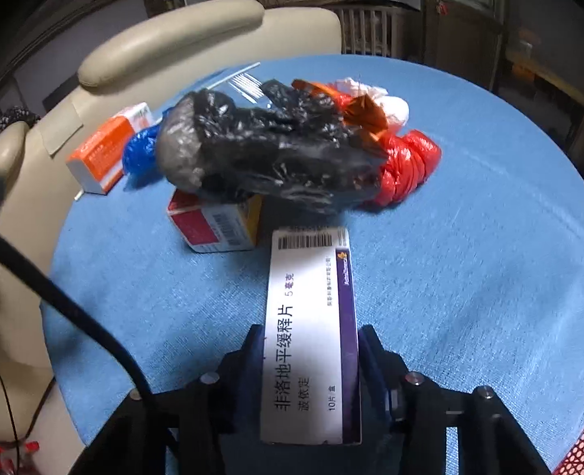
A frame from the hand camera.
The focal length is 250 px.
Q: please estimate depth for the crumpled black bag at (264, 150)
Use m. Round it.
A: 0.09 meters.
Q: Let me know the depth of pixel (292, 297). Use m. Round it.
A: 0.13 meters.
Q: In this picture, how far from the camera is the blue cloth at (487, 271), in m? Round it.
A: 0.13 meters.
